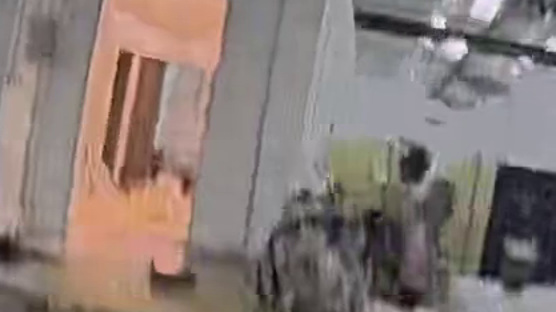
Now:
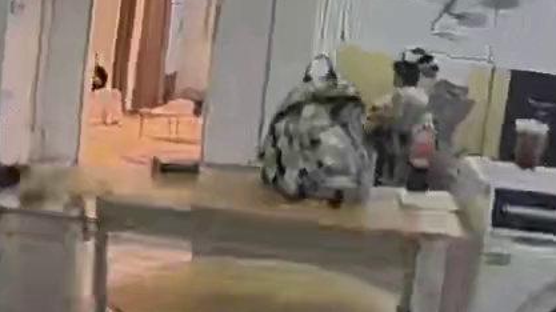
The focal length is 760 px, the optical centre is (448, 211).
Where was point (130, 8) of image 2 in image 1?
[123, 80]
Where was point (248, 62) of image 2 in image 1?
[239, 145]
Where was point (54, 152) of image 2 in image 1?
[42, 228]
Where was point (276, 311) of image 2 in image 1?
out of view
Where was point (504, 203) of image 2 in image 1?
out of view
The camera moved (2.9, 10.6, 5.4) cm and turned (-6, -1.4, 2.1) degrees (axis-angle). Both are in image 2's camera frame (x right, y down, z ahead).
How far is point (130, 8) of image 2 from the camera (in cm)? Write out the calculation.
In image 1: (123, 80)
Lens distortion: too large to triangulate
Depth ≈ 629.9 cm
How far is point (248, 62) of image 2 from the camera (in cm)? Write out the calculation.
In image 1: (239, 145)
Lens distortion: too large to triangulate
Depth ≈ 618.9 cm
